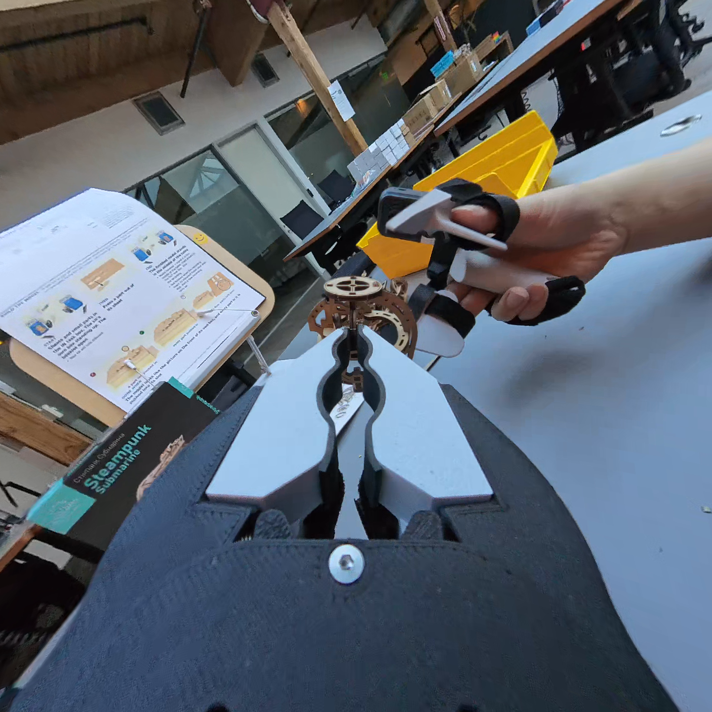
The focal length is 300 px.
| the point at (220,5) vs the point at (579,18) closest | the point at (579,18) |
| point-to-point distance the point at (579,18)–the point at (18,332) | 1.79 meters |
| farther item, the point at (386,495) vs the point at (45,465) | the point at (45,465) |
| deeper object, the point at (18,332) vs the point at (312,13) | the point at (312,13) |
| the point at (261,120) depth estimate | 4.80 meters |
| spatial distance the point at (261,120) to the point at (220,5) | 1.23 meters |
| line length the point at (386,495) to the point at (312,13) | 7.45 meters |
